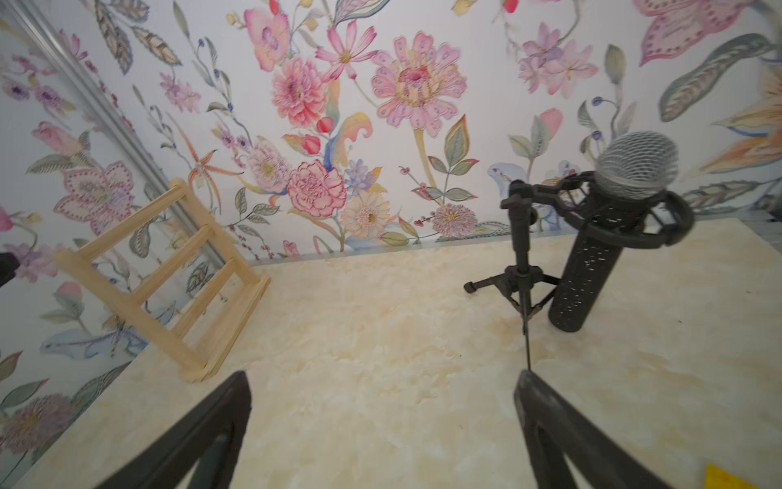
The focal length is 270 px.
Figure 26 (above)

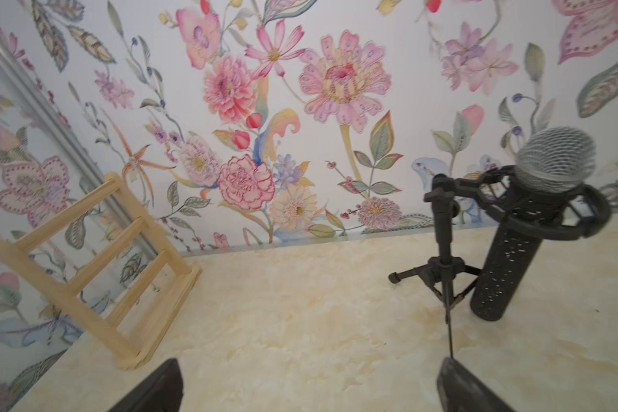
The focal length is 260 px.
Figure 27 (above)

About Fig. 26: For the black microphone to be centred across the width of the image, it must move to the left.
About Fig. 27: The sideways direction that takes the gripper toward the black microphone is right.
